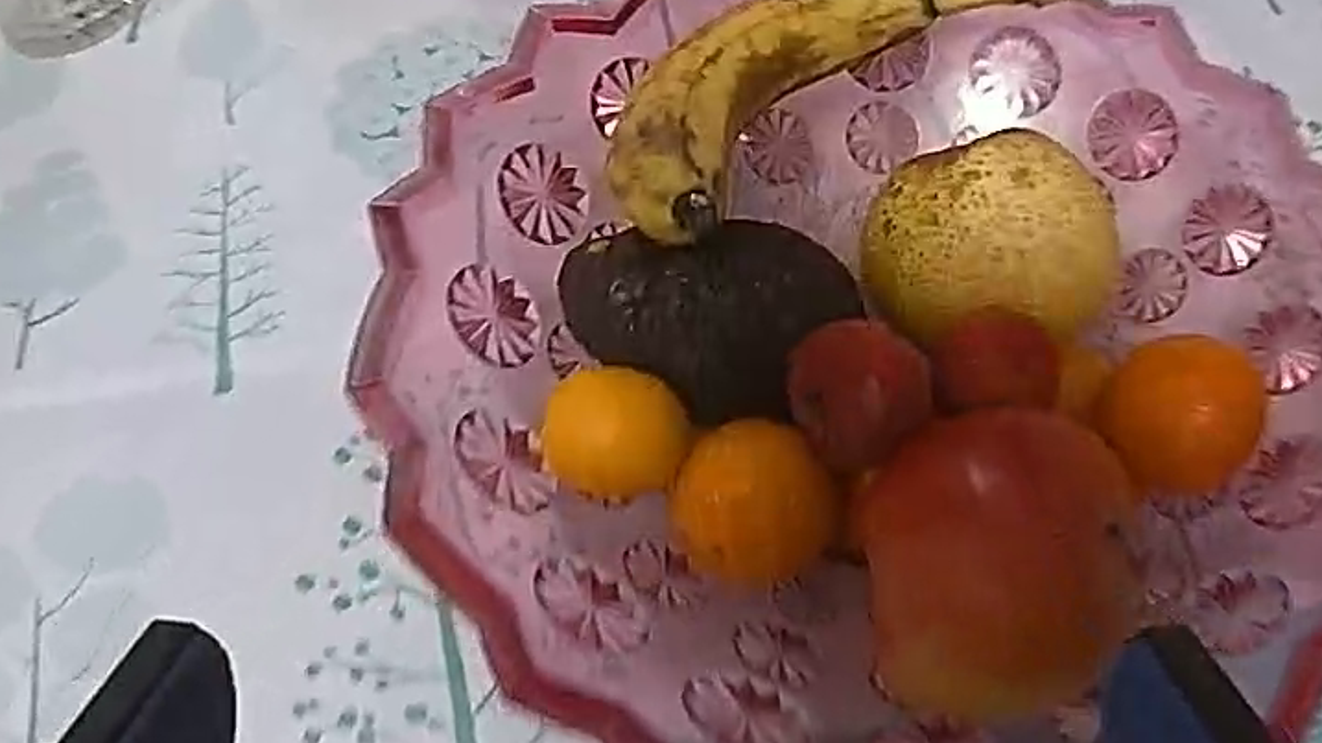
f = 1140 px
Numbering them 1 and 2 from the right in this photo, which gets number 1, the banana or the pale yellow round fruit at pixel 1005,220?
the pale yellow round fruit
Would moving the dark avocado rightward in the camera view bring it horizontally closer to the pale yellow round fruit at pixel 1005,220?
yes
